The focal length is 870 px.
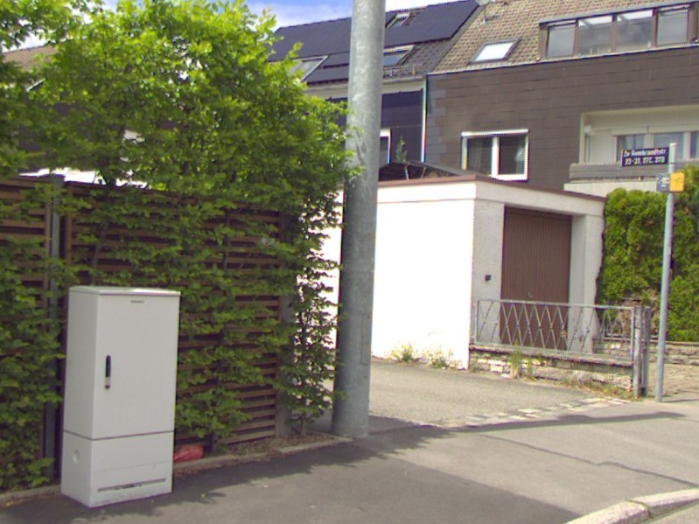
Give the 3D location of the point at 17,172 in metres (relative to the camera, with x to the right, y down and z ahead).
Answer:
(-2.00, -0.52, 4.99)

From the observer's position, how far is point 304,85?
637 cm

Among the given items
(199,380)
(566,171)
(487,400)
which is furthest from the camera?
(566,171)

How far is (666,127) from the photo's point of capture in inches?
972

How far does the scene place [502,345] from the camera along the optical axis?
12.4 metres

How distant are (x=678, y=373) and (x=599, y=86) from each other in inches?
496

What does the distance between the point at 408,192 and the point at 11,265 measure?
9.36 m

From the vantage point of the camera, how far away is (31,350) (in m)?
4.88

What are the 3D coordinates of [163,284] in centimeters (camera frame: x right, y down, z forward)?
(-127, 15, 580)

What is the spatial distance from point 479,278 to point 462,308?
476 millimetres

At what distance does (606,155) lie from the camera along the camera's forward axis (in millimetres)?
25340

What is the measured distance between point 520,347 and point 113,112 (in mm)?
8085

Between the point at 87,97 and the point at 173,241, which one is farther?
the point at 173,241

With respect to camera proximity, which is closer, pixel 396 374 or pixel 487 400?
pixel 487 400

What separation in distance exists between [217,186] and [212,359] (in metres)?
1.30

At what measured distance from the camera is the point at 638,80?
24.0 metres

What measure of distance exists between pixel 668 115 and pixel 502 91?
13.8ft

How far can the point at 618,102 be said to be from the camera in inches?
951

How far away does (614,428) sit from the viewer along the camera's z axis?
28.7ft

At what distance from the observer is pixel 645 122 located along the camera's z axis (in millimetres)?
24769

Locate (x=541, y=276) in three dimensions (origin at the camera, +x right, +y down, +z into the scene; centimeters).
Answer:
(297, 24, 1456)

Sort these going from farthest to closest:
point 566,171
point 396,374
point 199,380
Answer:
point 566,171 > point 396,374 > point 199,380

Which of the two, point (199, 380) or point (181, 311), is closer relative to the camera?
point (181, 311)
